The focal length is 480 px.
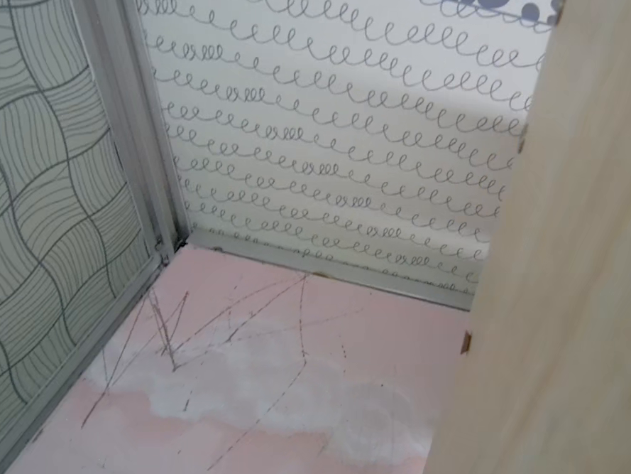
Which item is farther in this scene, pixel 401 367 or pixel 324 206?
pixel 324 206

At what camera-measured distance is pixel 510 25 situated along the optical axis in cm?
33.3

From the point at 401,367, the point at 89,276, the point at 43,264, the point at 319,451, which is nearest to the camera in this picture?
the point at 319,451

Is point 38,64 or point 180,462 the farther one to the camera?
point 38,64

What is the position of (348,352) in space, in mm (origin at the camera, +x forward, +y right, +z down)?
(435, 33, 97)

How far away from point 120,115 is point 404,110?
0.254 metres

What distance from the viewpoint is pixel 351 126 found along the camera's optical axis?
0.438 m

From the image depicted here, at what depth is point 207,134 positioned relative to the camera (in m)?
0.505

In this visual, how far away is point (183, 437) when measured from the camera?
396mm

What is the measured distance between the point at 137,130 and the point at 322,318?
0.231 metres

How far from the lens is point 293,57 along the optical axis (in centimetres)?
42.2

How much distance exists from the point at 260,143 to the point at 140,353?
201 mm

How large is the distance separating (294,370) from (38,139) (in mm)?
252

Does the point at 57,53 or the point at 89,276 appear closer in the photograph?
the point at 57,53

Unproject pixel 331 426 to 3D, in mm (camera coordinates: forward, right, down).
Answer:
(388, 16, 142)

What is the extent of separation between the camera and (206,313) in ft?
1.571

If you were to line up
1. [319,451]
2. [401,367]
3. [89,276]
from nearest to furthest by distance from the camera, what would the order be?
[319,451]
[401,367]
[89,276]

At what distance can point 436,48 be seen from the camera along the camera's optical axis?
369mm

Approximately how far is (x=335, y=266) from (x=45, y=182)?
0.795 feet

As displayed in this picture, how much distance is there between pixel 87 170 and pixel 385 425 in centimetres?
32.7

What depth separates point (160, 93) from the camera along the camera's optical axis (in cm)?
49.7

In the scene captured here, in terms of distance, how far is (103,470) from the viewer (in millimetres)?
386

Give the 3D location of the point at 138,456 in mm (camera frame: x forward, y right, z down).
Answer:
(390, -121, 150)
